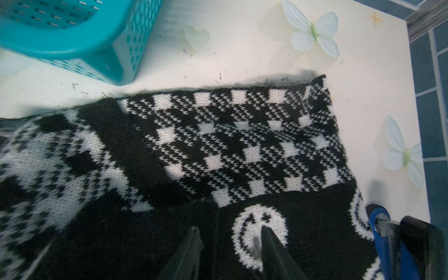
The side offset from the fingertips to the basket at <96, 48> works out to 69 millimeters left.
In the pointing direction, the distance still to close between the jaws and the basket at <96, 48> is 33 millimeters.
The gripper's vertical error to the basket at <96, 48>, expressed in its own frame, is 93 millimeters up.
